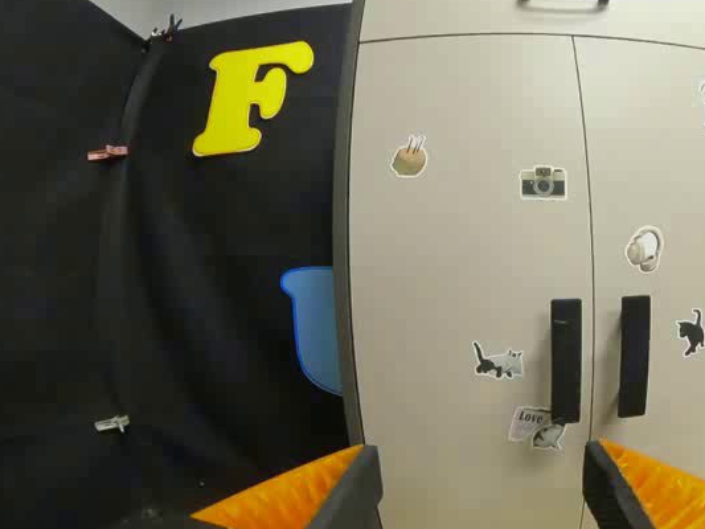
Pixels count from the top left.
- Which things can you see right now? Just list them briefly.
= Cabinet, black handles, stickers, black fabric, clips, yellow letter F, blue shape, gripper fingers
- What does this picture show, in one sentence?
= It shows a closed, sticker-covered beige cabinet beside a black fabric backdrop with a yellow letter F on it, seen from above my gripper's fingers.
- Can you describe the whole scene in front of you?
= A pale beige cabinet with two doors and black handles stands on the right, decorated with stickers of cats, a camera, headphones and other things. To its left hangs black fabric with clips on it, a yellow letter F and a partly hidden blue shape. The orange and black fingers of my gripper show at the bottom.
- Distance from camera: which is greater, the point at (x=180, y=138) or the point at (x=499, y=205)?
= point at (x=180, y=138)
